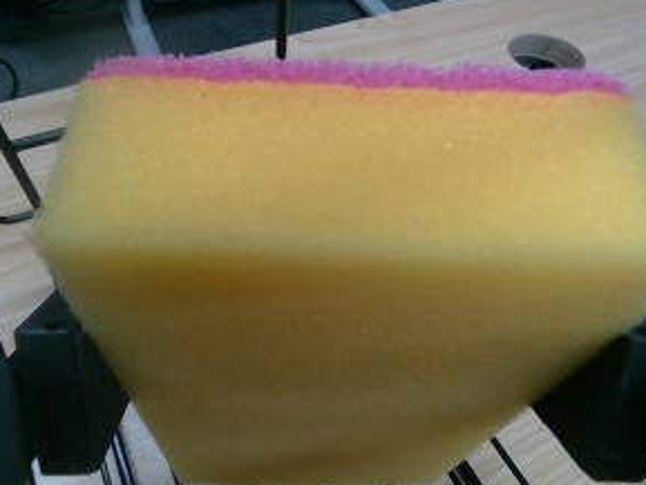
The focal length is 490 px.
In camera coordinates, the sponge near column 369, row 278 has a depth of 4.7cm.
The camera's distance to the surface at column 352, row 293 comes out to 4.9cm.
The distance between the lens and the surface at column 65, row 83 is 128.7cm.
